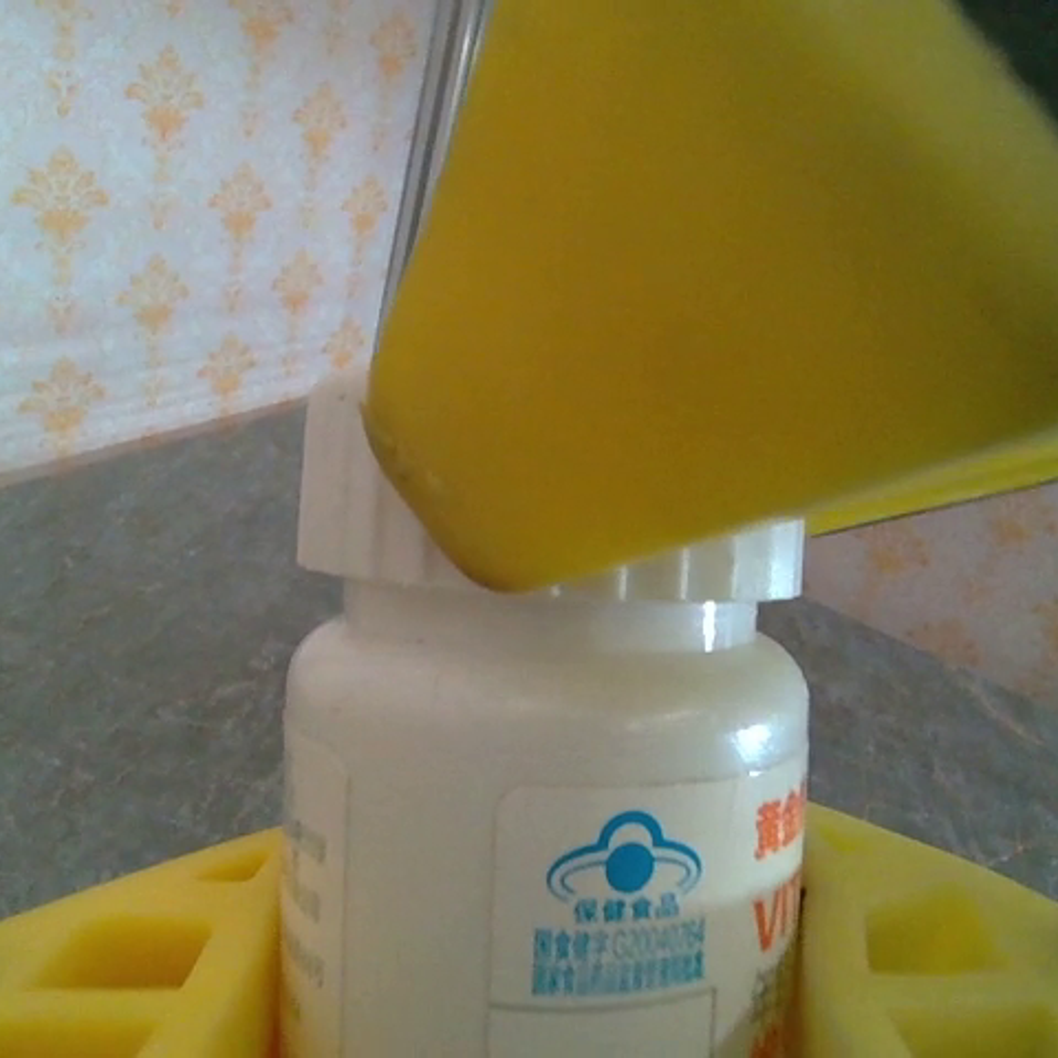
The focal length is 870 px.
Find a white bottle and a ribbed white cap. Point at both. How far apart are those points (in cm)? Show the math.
White bottle: pixel (545, 794), depth ≈ 5.9 cm
Ribbed white cap: pixel (358, 534), depth ≈ 6.6 cm
Offset across the image ≈ 2.3 cm
Depth offset = 6.6 − 5.9 = 0.7 cm
Distance = √(offset across the image² + depth offset²) = √(2.3² + 0.7²) = 2.4 cm
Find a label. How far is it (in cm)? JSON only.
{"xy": [649, 902], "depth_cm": 6.0}
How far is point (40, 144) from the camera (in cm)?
47.4
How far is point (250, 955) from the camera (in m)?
0.06
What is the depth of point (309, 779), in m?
0.07
